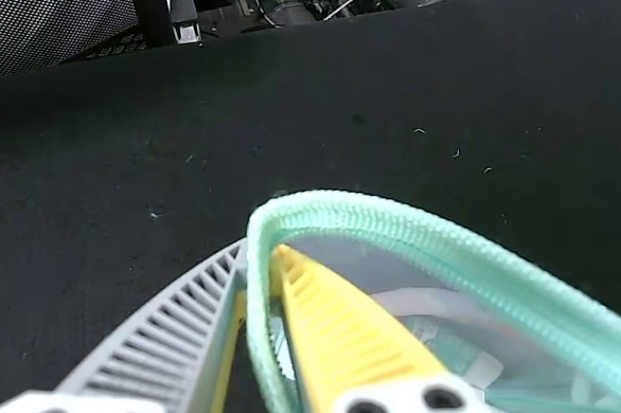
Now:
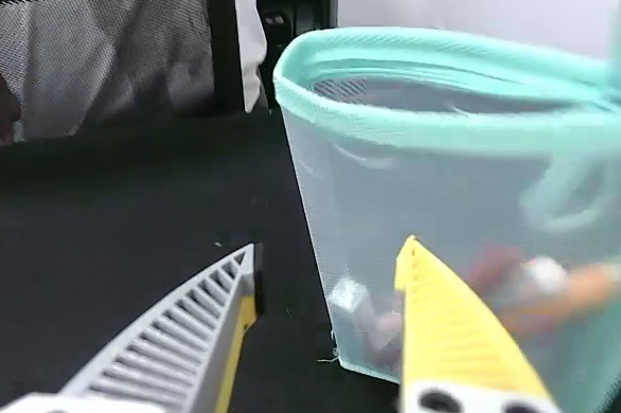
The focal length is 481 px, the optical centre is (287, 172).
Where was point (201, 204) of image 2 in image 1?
[111, 87]
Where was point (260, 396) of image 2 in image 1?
hidden
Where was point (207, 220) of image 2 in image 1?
[120, 109]
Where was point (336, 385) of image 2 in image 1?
hidden
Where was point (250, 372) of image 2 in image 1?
hidden
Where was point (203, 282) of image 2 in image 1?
on the gripper
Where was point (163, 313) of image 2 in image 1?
on the gripper
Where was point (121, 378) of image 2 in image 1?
on the gripper
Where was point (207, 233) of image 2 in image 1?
[122, 127]
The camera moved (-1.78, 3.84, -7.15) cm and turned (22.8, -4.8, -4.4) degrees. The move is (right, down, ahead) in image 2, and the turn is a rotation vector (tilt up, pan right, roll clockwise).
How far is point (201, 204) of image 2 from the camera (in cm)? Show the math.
Same point in image 1: (111, 87)
Lens distortion: small
Without the rotation = (111, 87) rotated by (-22.8, 4.8, 4.4) degrees = (155, 269)
Disparity in y = 269 - 204 = 65 px
Pixels from centre = 269 - 172 = 97 px
Depth = (focal length × move down - pixels from centre × move ahead) / disparity = (481 × 3.84 - 97 × (-7.15)) / 65 = (1847.04 - (-693.55)) / 65 = 2540.59 / 65 = 39.1 cm
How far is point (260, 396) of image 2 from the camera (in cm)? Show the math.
Same point in image 1: hidden, so can't triangulate
Depth by eye ≈ 27.1 cm
